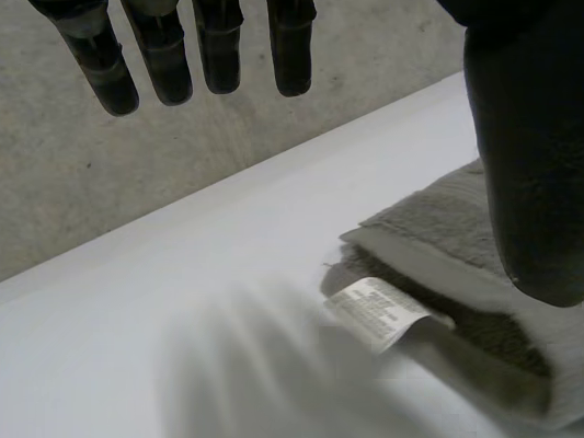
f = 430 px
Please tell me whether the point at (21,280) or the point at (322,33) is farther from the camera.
the point at (322,33)

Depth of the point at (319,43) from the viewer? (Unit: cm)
72.0 cm

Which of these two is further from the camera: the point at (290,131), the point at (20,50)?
the point at (290,131)

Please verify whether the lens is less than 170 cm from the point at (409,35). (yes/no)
yes

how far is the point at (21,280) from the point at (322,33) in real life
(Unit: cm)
58.6 cm

